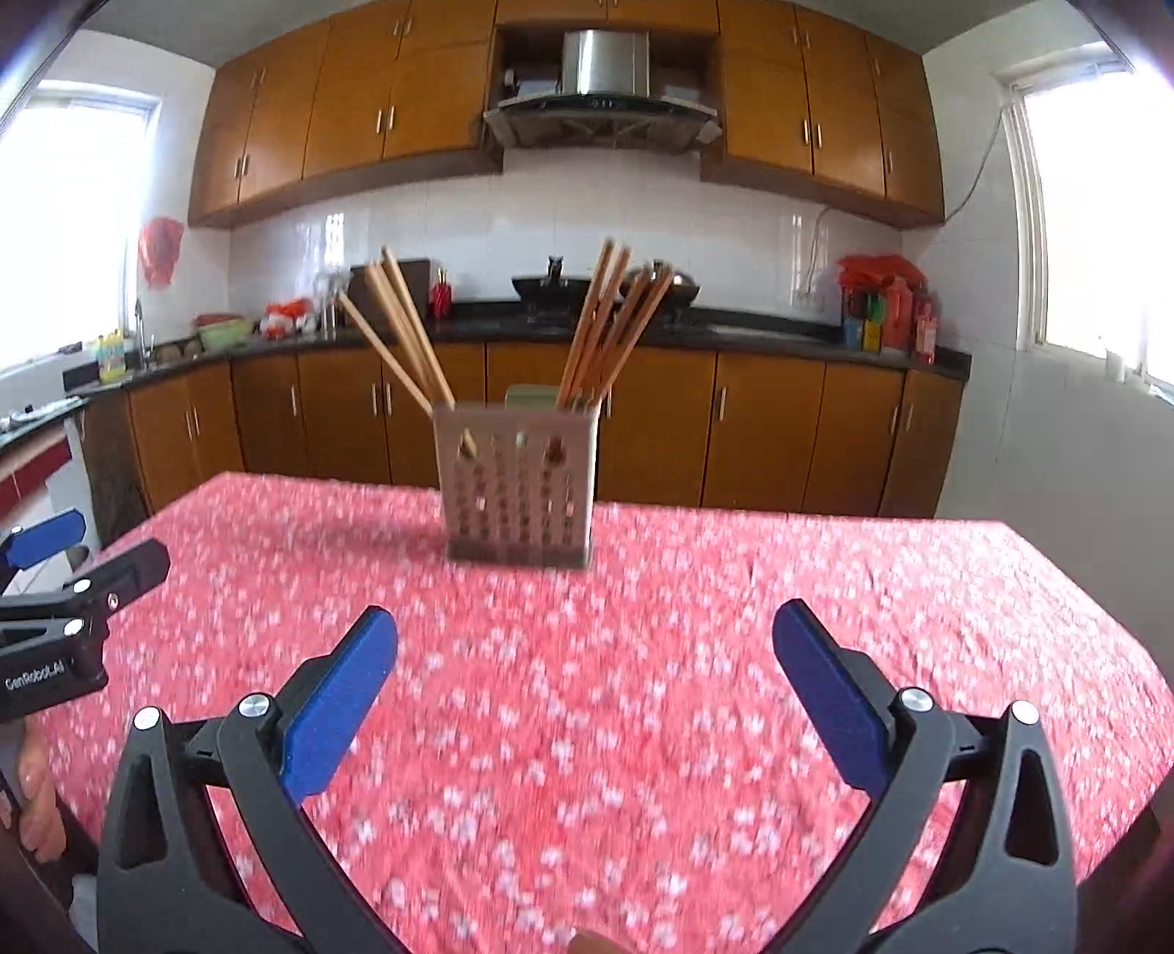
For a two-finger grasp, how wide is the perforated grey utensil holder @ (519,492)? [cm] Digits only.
12.6

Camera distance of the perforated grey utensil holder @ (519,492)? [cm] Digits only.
35.7

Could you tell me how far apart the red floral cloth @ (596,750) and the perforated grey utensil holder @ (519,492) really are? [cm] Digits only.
20.6

